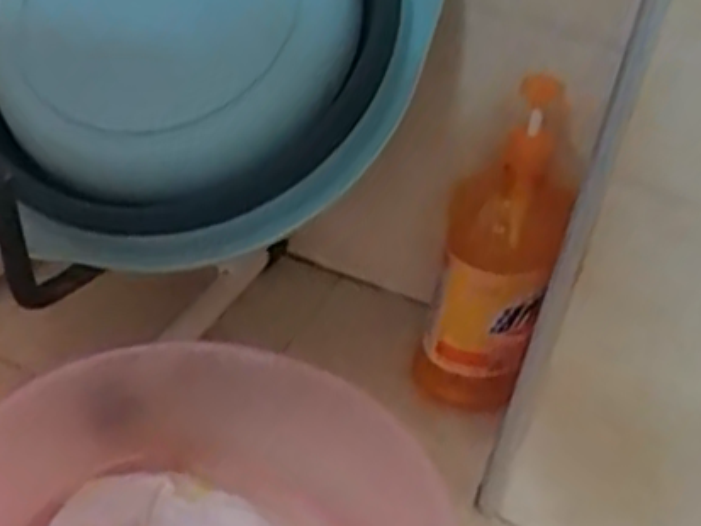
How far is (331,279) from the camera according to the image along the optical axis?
3.181 feet

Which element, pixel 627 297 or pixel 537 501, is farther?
pixel 537 501

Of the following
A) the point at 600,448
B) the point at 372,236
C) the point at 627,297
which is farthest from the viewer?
the point at 372,236

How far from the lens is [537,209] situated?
30.38 inches

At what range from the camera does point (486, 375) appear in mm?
815

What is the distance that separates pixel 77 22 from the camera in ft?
2.475

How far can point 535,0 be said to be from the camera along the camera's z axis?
81.5 cm

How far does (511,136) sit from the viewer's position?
2.470 ft

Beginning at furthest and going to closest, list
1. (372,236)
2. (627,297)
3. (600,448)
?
(372,236) > (600,448) > (627,297)

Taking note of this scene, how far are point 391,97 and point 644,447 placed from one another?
288 mm

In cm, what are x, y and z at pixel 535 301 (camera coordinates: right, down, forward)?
(14.3, 3.0, 78.1)

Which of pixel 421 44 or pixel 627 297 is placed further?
pixel 421 44

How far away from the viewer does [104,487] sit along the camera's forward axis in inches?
25.88

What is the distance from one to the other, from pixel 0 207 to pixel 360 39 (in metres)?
0.265

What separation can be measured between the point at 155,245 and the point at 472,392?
300mm

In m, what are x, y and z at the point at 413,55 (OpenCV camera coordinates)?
(0.043, -0.142, 0.683)

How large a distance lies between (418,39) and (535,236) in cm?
18.3

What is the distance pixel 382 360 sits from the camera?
90.0 centimetres

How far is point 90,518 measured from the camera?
0.630 metres

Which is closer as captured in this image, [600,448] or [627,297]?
[627,297]

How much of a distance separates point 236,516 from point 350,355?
0.289m

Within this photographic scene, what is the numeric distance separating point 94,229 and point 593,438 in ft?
1.226

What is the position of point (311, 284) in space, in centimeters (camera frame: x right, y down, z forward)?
(-3.9, 2.1, 98.5)
